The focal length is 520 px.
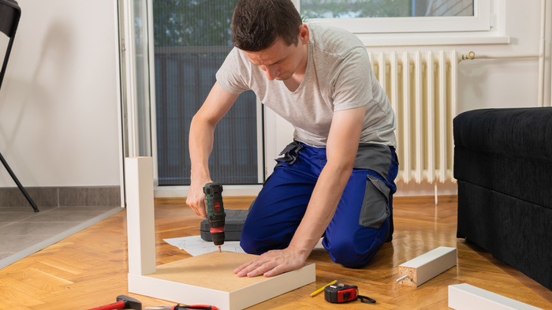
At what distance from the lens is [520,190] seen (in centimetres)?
143

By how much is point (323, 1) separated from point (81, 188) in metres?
1.89

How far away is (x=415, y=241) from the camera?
81.3 inches

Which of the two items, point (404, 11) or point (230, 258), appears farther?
point (404, 11)

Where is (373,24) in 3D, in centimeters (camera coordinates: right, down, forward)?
(59, -79, 313)

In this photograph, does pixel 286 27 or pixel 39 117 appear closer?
pixel 286 27

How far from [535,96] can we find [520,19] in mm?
464

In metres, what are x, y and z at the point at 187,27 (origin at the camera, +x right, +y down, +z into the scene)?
(-0.57, -0.82, 3.32)

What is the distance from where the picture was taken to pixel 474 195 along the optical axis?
1785mm

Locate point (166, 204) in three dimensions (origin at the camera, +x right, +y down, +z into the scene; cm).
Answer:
(-70, 32, 331)

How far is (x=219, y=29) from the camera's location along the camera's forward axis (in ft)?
10.9

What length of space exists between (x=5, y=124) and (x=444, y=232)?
263cm

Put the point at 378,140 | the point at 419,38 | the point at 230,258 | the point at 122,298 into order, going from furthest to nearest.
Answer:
1. the point at 419,38
2. the point at 378,140
3. the point at 230,258
4. the point at 122,298

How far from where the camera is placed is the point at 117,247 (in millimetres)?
2058

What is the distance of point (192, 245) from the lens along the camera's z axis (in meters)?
2.06

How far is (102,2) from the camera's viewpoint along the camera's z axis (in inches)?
124

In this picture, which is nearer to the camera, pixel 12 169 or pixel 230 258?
pixel 230 258

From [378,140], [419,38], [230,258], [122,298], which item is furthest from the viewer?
[419,38]

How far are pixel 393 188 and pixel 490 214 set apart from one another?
0.35m

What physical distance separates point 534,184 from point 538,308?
0.33m

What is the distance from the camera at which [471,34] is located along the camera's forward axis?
310cm

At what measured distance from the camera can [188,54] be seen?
131 inches

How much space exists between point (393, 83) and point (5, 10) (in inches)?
85.5
